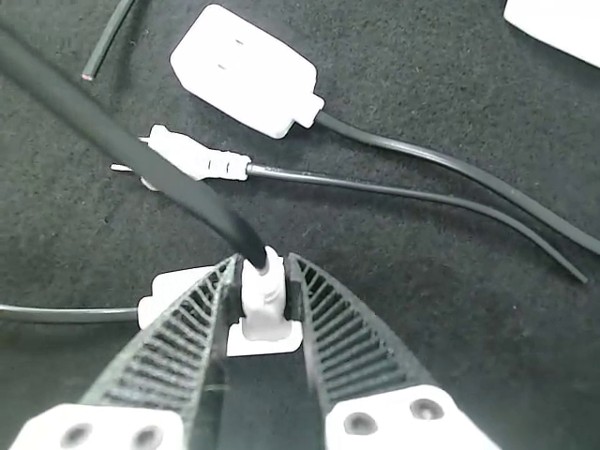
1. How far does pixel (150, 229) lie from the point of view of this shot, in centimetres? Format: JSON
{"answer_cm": 15.9}
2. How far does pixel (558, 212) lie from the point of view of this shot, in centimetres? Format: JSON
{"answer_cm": 14.7}
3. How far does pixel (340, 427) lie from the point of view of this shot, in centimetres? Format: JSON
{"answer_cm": 7.4}
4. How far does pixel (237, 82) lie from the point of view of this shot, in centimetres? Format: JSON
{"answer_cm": 14.9}
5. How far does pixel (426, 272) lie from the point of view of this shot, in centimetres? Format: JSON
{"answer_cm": 14.7}
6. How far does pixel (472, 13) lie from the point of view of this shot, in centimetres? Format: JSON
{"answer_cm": 16.4}
